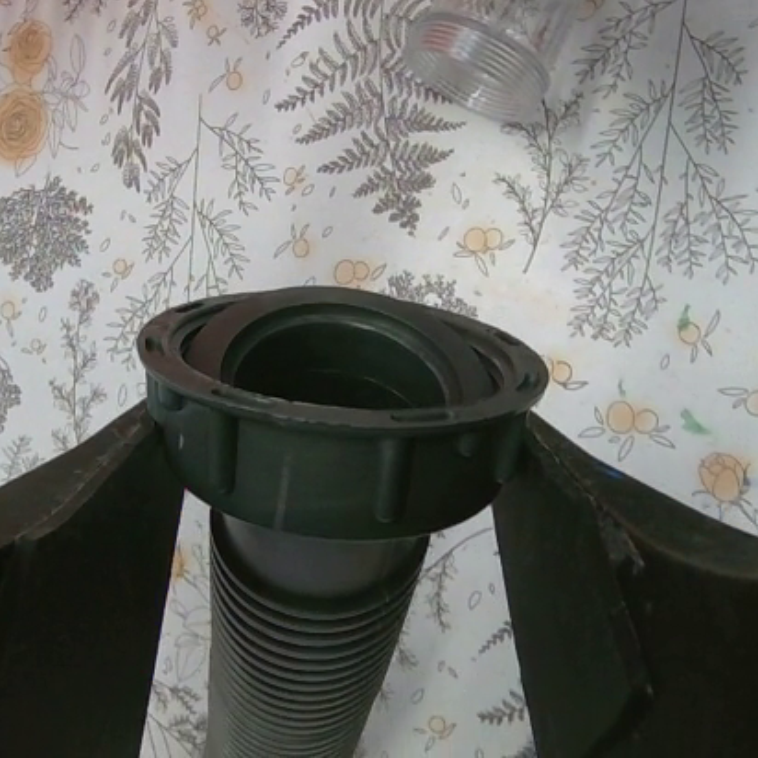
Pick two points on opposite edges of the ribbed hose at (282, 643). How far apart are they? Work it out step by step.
Actual span ≈ 3.4 cm
Edge pixels: (214, 635), (391, 656)
Span in pixels = sqrt((391 - 214)^2 + (656 - 635)^2) = 178 px
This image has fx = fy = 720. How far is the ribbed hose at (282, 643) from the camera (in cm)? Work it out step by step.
Depth = focal length * actual span / span in pixels = 720 * 3.4 / 178 = 13.8 cm
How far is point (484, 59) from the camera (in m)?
0.257
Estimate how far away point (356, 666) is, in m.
0.132
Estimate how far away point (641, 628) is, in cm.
7.2
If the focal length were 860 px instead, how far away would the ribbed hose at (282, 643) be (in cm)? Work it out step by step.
Depth = focal length * actual span / span in pixels = 860 * 3.4 / 178 = 16.4 cm
